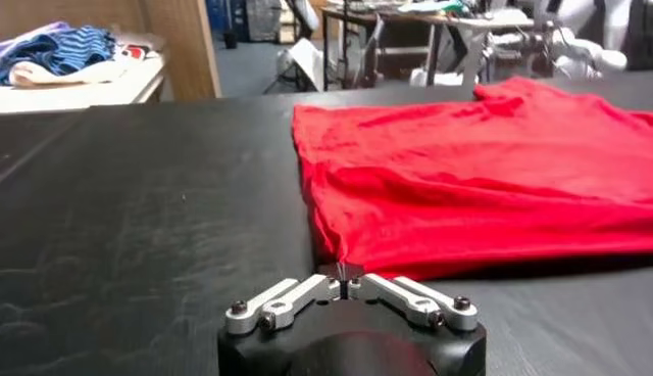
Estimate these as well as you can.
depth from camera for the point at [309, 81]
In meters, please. 3.343 meters from the camera.
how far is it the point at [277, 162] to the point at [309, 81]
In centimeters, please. Around 315.9 centimeters, point to point.
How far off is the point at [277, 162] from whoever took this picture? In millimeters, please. Around 365 millimeters.
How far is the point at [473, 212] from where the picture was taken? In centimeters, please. The point at [473, 212] sits about 26.9 centimeters away.
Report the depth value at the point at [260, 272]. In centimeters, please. Maybe 23.1 centimeters.
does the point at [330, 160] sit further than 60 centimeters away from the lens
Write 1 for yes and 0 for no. 0
